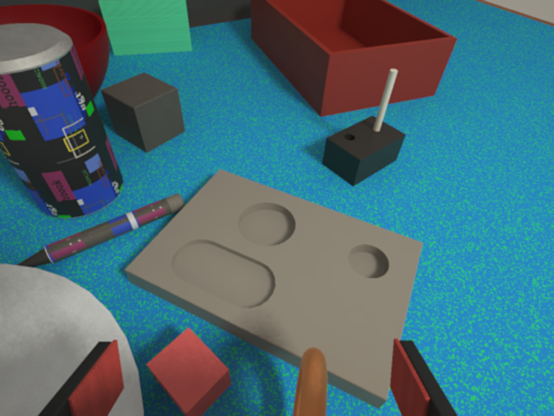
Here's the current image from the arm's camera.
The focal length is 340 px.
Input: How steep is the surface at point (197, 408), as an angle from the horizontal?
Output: Roughly 89°.
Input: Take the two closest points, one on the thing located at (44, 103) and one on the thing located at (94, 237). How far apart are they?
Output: Roughly 1.9 cm.
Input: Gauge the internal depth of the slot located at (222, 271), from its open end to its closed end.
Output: Roughly 0.5 cm.
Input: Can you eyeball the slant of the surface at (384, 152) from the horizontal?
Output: Roughly 90°.
